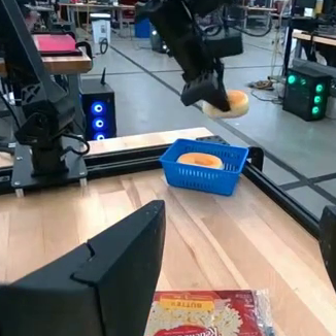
Does the blue basket located at column 203, row 167 stretch wider than 7cm? Return JSON. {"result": true}
Depth of the blue basket located at column 203, row 167 from the viewer (cm)? Return JSON. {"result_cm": 61.2}
